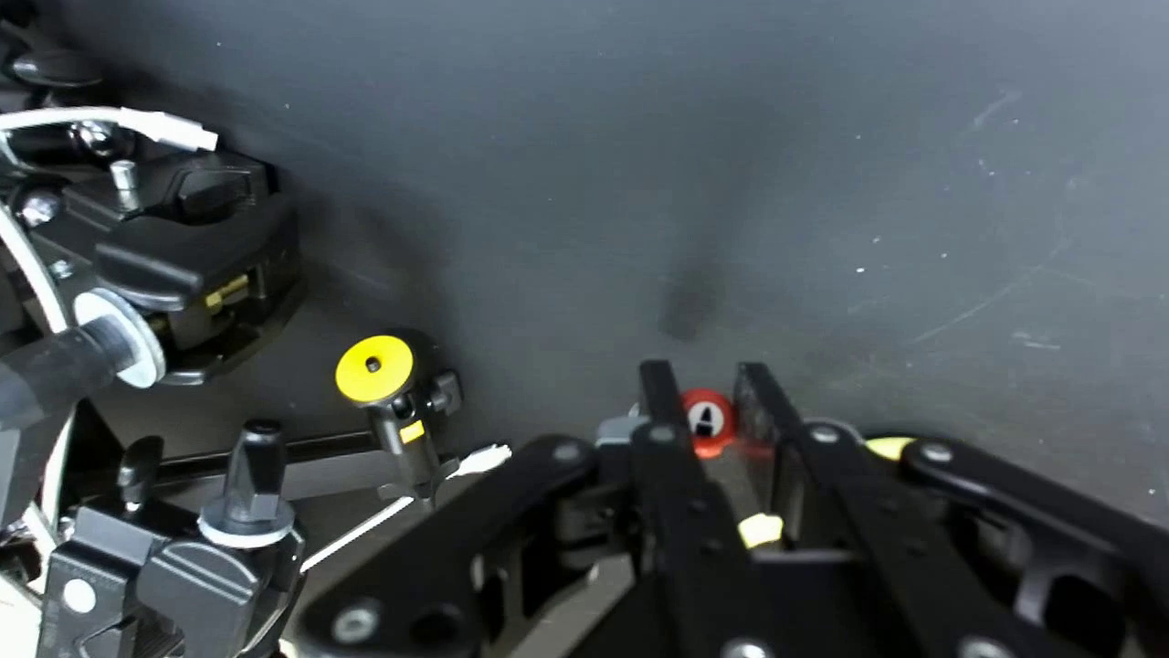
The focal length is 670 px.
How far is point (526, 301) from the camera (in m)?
0.300
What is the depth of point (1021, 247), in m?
0.235
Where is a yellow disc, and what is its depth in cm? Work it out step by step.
Position in the image: (375, 366)
Opposite edges: (338, 387), (411, 350)
Span in the image = sqrt((411 - 338)^2 + (387 - 350)^2) = 82 px
Physical span: about 3.4 cm
Depth = focal length * physical span / span in the image = 670 * 3.4 / 82 = 27.8 cm
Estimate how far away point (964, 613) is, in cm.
7.4
